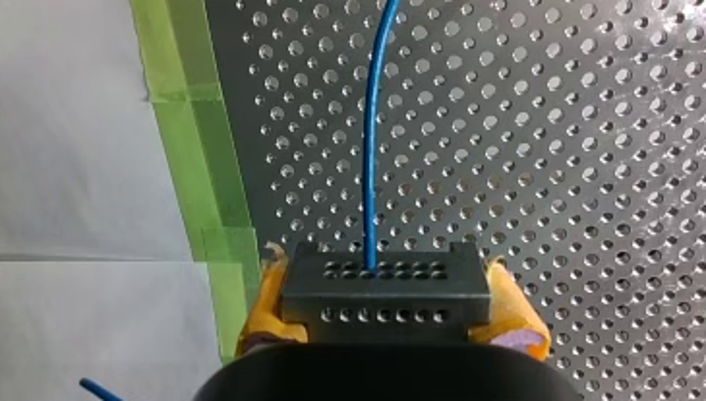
> In terms of distance to the camera, which is greater: the spot at pixel (515,45) or the spot at pixel (31,126)?
1: the spot at pixel (31,126) 2: the spot at pixel (515,45)
1
> Measure the straight-line distance from the spot at pixel (60,66) to the spot at pixel (31,126).
1: 7.7 cm 2: 3.6 cm 3: 11.3 cm 4: 5.3 cm
4
> what is distance of the spot at pixel (60,66) to the camera
1: 28.5 cm 2: 40.7 cm 3: 83.5 cm 4: 58.3 cm
2
> Give me the range from the camera to the spot at pixel (550,183).
1: 37.7 cm 2: 67.4 cm
1
> Which lies at a shorter distance from the camera: the spot at pixel (590,126) or the spot at pixel (57,136)?
1: the spot at pixel (57,136) 2: the spot at pixel (590,126)
2
